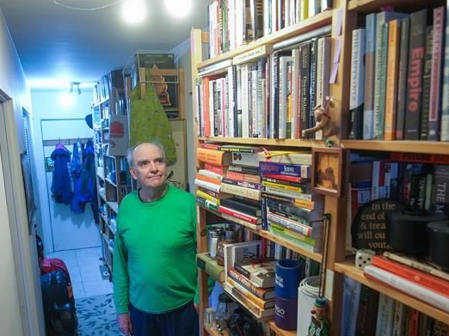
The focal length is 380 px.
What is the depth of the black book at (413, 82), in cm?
81.8
